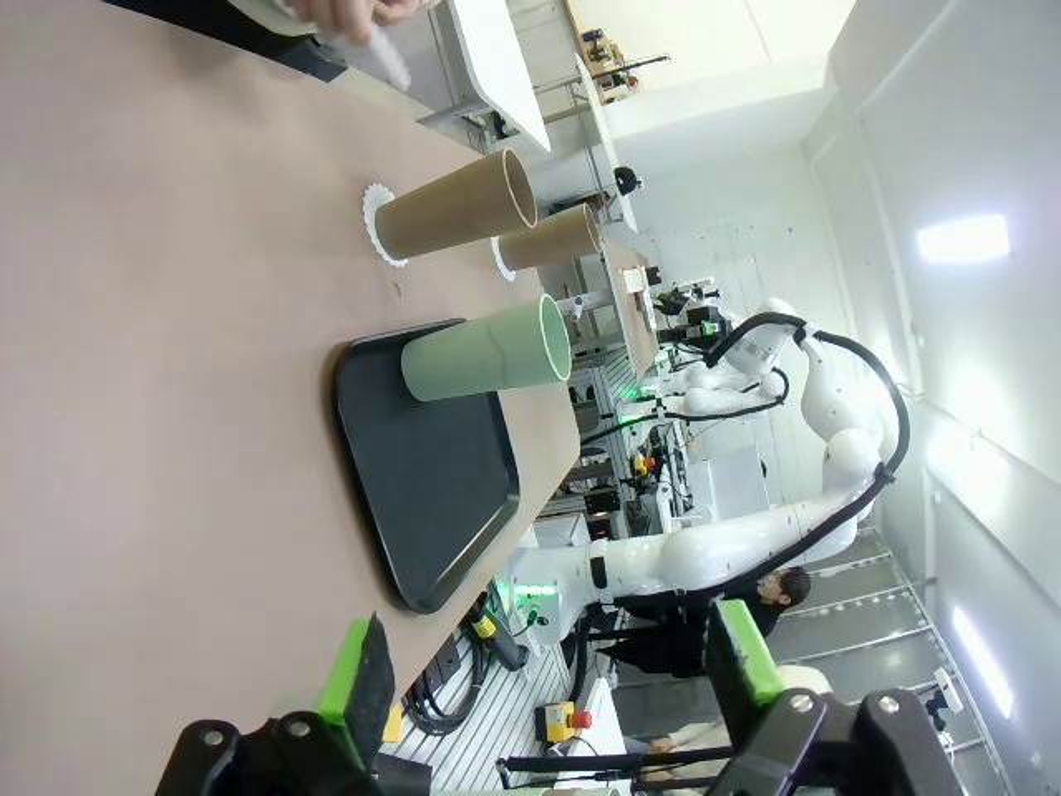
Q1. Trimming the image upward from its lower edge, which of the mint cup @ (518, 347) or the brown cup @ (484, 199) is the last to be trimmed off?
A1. The brown cup

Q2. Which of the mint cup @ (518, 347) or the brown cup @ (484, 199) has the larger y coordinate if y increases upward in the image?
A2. The brown cup

